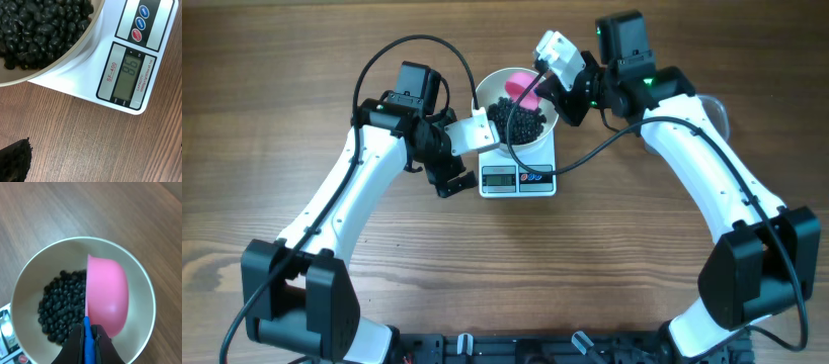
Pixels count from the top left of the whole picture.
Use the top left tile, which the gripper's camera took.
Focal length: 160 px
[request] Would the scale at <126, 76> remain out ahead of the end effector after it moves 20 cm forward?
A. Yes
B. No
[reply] B
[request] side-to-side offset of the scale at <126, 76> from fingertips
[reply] Right by 1.8 cm
